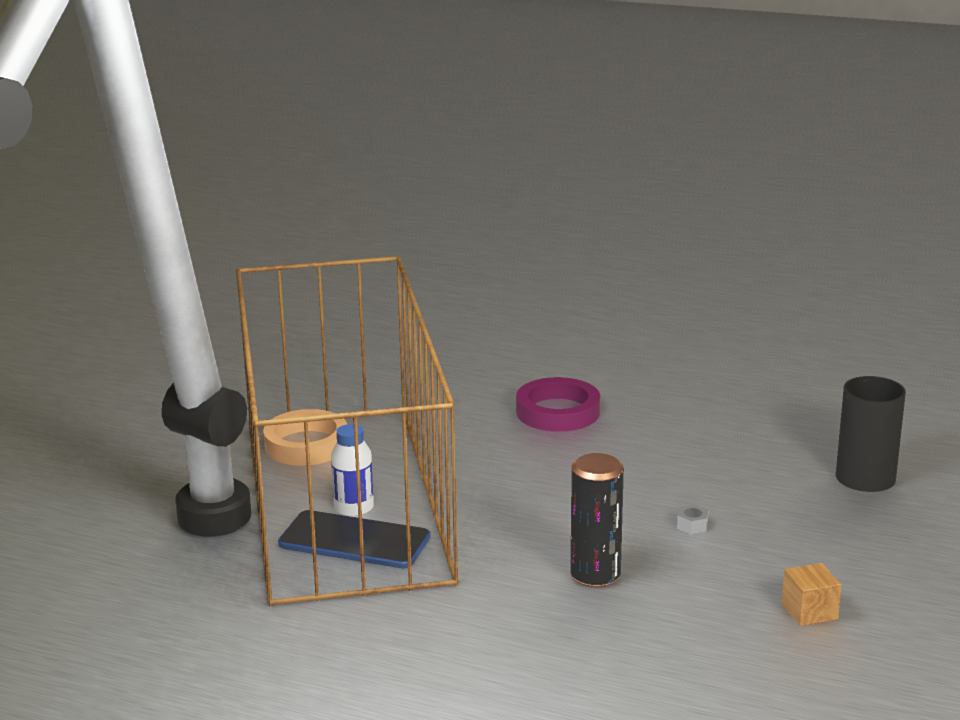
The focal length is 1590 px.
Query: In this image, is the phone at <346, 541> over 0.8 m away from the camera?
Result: Yes
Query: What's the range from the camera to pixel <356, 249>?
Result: About 2.55 m
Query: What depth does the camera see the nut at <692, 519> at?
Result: About 1.75 m
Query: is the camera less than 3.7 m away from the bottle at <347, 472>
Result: Yes
